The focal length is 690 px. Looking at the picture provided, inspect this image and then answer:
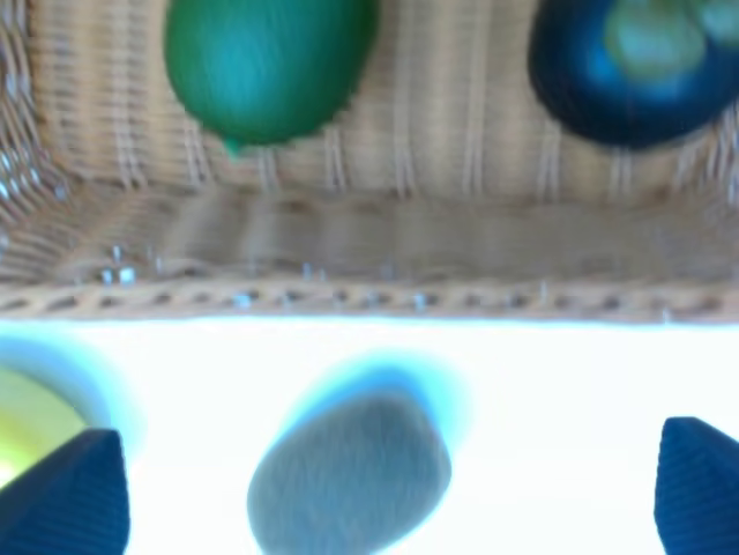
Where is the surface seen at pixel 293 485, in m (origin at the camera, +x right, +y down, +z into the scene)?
(-0.026, 0.070, 0.242)

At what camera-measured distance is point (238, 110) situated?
0.197 metres

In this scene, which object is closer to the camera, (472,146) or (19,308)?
(19,308)

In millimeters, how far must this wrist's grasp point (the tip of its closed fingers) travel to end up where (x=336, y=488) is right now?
127

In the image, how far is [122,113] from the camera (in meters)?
0.244

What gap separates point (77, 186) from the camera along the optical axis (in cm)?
25.0

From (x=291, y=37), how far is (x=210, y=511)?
19.6 centimetres

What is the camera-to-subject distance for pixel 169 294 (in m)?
0.203

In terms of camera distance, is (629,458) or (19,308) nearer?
(19,308)

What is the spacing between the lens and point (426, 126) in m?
0.240

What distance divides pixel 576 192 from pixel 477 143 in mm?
38

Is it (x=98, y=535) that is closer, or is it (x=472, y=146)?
(x=98, y=535)

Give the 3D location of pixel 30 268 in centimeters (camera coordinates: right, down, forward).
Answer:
(-10.2, -0.4, 21.2)

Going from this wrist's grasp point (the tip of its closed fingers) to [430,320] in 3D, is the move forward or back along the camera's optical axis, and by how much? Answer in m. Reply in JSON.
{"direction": "forward", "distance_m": 0.073}

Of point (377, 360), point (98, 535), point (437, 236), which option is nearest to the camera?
point (98, 535)

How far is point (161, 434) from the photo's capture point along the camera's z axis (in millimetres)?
285

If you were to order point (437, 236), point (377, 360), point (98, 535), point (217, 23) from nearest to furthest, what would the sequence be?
point (98, 535), point (217, 23), point (437, 236), point (377, 360)

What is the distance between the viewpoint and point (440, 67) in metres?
0.236

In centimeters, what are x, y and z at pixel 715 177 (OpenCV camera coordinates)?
(11.9, -3.6, 24.0)

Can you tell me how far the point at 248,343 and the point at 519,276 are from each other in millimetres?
118

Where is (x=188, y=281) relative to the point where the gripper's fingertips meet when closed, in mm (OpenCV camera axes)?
(-58, -31, 89)

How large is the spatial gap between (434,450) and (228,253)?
0.103m

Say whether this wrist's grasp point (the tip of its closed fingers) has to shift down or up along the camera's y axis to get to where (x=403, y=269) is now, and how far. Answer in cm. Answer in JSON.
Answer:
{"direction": "up", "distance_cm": 3.4}

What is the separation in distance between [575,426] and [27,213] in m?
0.218

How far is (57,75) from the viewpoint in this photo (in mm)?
242

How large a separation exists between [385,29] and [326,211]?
6.4 centimetres

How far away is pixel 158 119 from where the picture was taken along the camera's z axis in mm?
244
